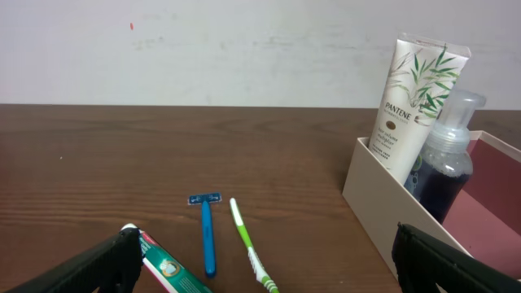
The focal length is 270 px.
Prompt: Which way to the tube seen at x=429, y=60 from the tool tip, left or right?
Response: Right, that's it.

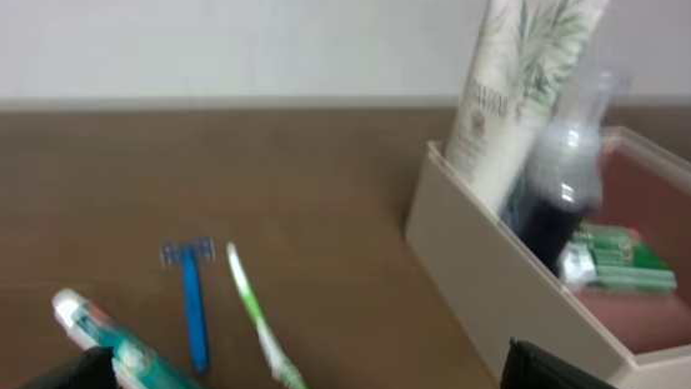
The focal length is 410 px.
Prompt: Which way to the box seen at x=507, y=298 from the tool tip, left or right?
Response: Right, that's it.

